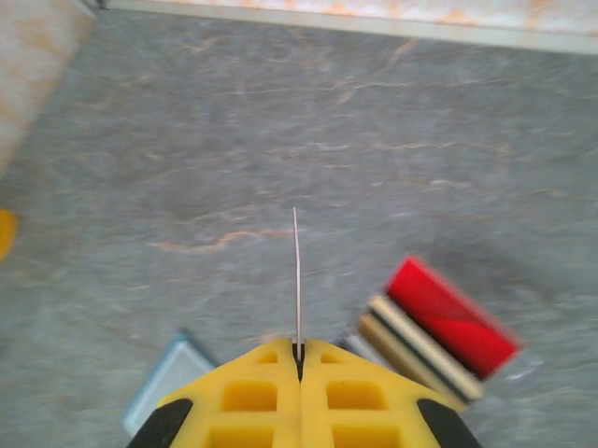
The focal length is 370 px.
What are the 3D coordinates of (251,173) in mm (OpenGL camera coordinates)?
(-56, 53, -403)

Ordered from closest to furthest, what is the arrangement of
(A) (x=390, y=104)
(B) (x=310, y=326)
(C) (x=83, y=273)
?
(B) (x=310, y=326)
(A) (x=390, y=104)
(C) (x=83, y=273)

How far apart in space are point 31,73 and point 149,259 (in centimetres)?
47.0

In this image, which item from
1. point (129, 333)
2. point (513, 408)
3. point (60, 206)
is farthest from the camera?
point (60, 206)

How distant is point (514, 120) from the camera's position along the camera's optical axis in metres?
0.32

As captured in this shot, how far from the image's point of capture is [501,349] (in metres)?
0.22

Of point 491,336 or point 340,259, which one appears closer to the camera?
point 491,336

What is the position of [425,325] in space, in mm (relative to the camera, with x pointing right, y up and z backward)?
(84, -71, -249)

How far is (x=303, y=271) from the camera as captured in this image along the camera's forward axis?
347mm

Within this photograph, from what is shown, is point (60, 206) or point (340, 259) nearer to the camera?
point (340, 259)

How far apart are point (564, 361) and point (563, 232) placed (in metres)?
0.10

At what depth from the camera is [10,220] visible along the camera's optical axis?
0.52 meters

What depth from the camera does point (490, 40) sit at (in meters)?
0.35

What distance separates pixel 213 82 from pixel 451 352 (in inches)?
16.23

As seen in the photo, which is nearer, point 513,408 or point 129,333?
point 513,408

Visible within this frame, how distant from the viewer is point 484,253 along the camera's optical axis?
29.7 cm

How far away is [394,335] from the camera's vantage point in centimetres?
25.3

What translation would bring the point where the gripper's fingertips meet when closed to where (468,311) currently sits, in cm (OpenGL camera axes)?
(10.3, -2.1, -13.3)

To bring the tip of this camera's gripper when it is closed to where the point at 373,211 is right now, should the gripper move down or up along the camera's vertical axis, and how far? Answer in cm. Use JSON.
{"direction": "up", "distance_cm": 4.4}

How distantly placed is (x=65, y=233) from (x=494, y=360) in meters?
0.51

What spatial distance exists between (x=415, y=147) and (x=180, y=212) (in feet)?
0.87

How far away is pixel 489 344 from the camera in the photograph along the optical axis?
221 mm

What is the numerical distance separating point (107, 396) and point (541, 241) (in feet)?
1.43

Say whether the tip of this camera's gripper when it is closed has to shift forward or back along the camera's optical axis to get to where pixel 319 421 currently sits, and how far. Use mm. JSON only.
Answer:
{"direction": "back", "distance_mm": 36}

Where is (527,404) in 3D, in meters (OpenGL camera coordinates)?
(0.159, -0.130, -0.256)

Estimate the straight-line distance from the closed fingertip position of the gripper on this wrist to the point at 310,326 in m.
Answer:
0.24

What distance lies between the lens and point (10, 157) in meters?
0.58
